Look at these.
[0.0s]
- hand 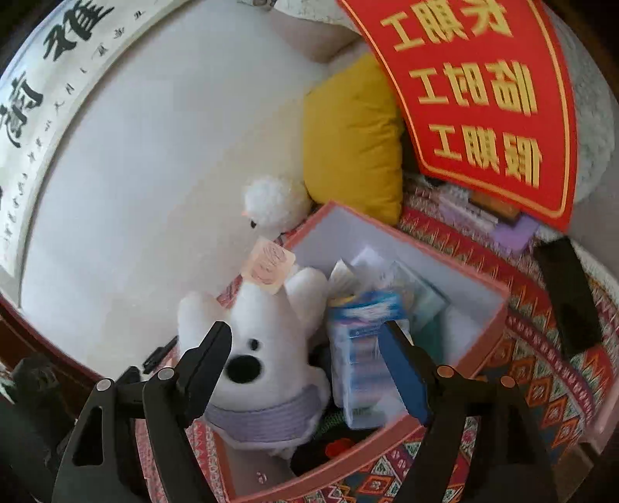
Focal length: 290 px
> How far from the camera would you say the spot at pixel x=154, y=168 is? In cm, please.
67.1 centimeters
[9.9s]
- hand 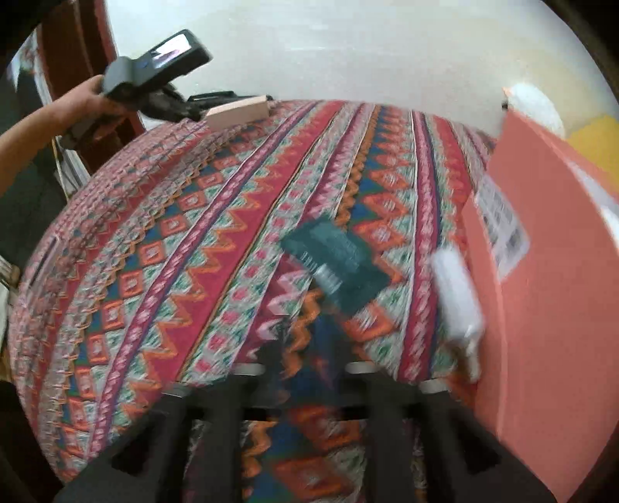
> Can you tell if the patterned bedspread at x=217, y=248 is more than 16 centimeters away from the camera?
Yes
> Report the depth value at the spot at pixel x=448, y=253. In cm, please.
20.1 centimeters
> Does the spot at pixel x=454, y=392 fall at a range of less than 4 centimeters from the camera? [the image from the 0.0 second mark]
No
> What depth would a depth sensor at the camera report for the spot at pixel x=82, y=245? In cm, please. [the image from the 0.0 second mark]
66.7 centimeters
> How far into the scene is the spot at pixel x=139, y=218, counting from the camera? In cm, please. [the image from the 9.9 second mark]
28.3 centimeters
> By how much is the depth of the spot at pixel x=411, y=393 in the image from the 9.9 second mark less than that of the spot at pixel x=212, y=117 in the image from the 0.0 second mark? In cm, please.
60.0 centimeters
